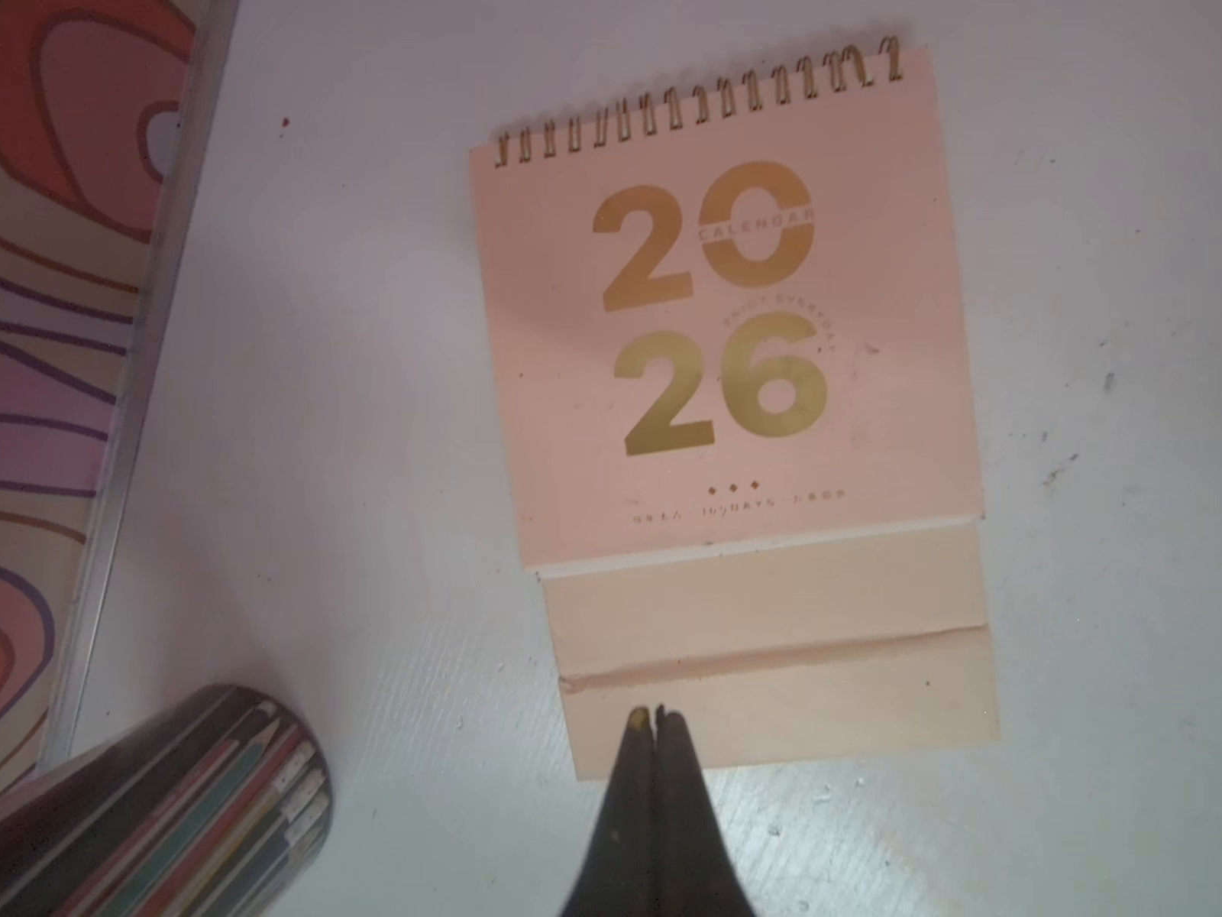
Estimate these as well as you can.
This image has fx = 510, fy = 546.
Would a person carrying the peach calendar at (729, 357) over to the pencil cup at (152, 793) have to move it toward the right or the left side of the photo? left
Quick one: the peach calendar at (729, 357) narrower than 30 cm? yes
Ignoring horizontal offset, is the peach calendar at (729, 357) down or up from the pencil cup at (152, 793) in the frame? up
